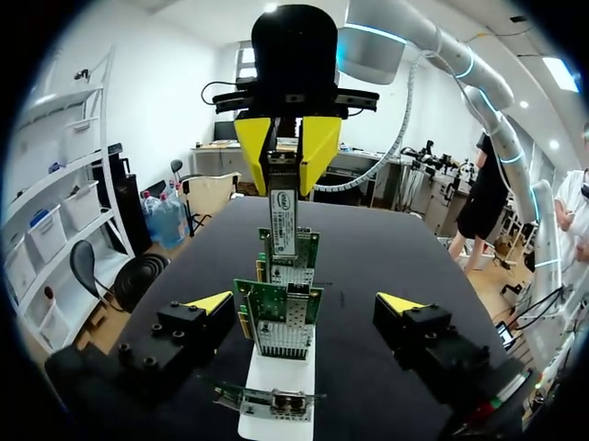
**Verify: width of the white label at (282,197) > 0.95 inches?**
No

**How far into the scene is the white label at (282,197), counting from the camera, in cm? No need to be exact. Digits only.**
9

